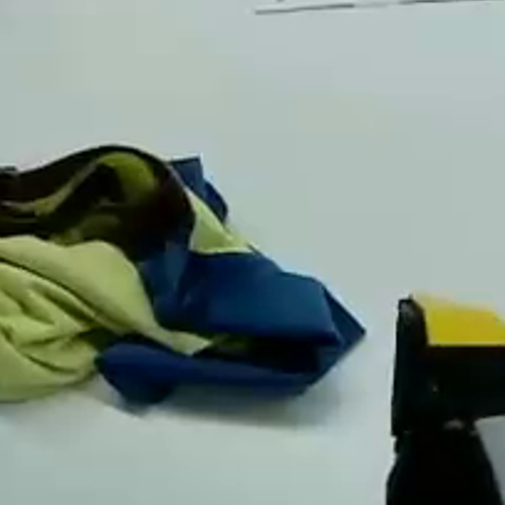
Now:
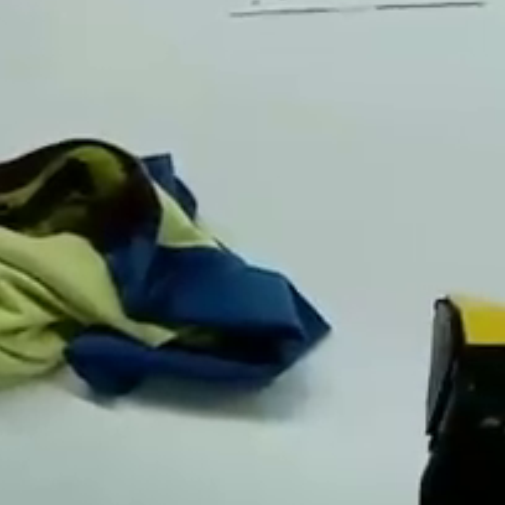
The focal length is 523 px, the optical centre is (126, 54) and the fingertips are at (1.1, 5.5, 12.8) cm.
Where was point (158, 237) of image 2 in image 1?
[190, 243]
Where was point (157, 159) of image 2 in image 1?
[186, 163]
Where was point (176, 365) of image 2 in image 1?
[210, 373]
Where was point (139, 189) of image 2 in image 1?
[171, 195]
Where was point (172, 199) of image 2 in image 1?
[203, 204]
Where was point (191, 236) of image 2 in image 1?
[223, 242]
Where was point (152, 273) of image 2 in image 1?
[185, 280]
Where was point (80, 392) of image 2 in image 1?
[112, 401]
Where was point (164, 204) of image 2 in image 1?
[197, 209]
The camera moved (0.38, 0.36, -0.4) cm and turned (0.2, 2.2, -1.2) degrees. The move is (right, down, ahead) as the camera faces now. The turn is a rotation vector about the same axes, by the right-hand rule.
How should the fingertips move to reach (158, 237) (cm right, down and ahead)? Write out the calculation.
Same point in image 1: (190, 243)
Lens distortion: too large to triangulate
Depth ≈ 25.4 cm
Right of the camera ≈ 1.6 cm
Down from the camera ≈ 9.3 cm
Offset = (right, down, depth) - fingertips = (1.6, 9.3, 25.4) - (1.1, 5.5, 12.8) = (0.5, 3.8, 12.6) cm
Between the fingers? no
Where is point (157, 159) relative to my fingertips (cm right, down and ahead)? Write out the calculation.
Same point in image 1: (186, 163)
Lens distortion: small
Corrected for the turn = (186, 163) rotated by (-0.2, -2.2, 1.2) degrees = (163, 166)
Shift in y = 166 - 159 = 7 px, too small to triangulate
Depth ≈ 32.6 cm
Right of the camera ≈ 1.9 cm
Down from the camera ≈ 6.7 cm
Offset = (right, down, depth) - fingertips = (1.9, 6.7, 32.6) - (1.1, 5.5, 12.8) = (0.8, 1.2, 19.8) cm
Between the fingers? no
